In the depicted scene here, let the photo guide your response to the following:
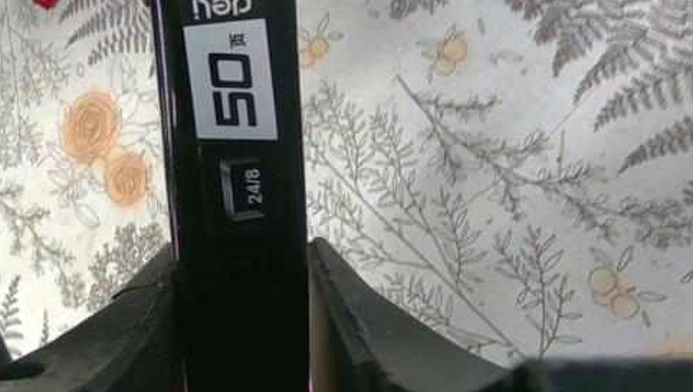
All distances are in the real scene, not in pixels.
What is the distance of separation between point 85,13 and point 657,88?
284 millimetres

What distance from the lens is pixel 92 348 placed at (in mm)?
78

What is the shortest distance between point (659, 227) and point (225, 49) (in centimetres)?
18.6

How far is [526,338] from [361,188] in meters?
0.09

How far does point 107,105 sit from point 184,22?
24.5 cm

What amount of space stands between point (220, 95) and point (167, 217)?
8.17 inches

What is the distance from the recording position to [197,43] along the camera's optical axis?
0.10m

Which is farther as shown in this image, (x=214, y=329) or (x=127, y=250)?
(x=127, y=250)

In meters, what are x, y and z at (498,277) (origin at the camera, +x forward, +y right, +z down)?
(0.246, 0.056, 0.031)

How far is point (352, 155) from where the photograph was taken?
0.27 m

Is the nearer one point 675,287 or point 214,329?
point 214,329

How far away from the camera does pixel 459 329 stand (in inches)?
9.74

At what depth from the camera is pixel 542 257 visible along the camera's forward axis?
242mm

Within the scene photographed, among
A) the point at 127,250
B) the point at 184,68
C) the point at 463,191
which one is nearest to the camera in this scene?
the point at 184,68

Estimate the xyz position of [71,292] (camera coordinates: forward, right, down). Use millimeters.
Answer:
(308, -143, 50)

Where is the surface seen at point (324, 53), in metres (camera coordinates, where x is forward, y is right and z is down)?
(0.283, -0.011, -0.065)

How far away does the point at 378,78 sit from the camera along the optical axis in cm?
27.3

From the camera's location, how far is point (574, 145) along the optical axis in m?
0.24

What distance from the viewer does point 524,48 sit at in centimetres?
25.6

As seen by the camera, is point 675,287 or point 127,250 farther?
point 127,250

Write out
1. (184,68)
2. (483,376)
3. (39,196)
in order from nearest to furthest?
(483,376) → (184,68) → (39,196)

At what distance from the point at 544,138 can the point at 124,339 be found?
0.656 feet

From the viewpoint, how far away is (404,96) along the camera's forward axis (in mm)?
268
